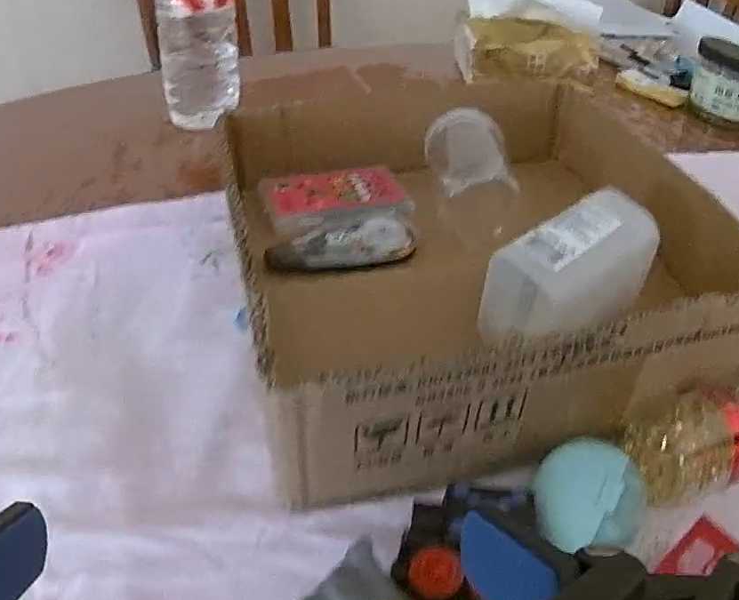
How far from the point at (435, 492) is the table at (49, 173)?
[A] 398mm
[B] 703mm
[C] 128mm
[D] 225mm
A

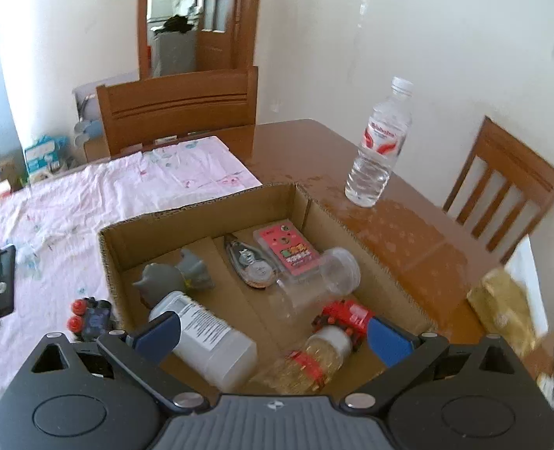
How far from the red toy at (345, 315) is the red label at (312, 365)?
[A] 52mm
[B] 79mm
B

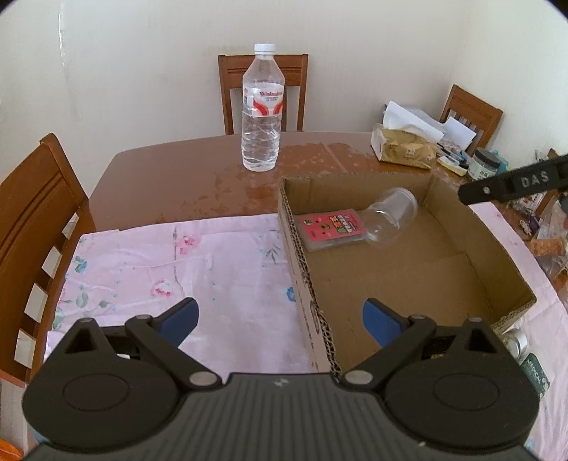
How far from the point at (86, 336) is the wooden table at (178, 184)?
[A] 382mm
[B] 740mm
A

